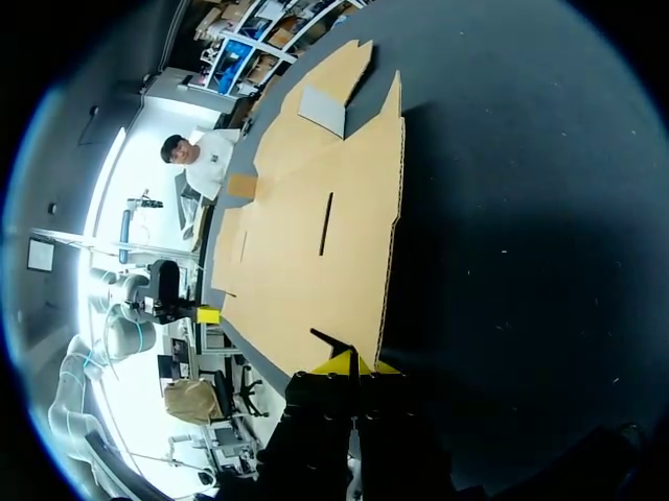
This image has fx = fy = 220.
Which is nearer to the camera, would you say: the flat box at <302, 218> or pixel <491, 104>? -> pixel <491, 104>
How far is pixel <302, 360> from me, looking through this camera in centimetres? Digits only. -> 13.3
For this image, determine the depth of pixel <420, 145>. Answer in centimetres. Digits only. -> 9.9
Estimate the camera's range to pixel <192, 233>. Answer in centimetres. Digits only. -> 239.2
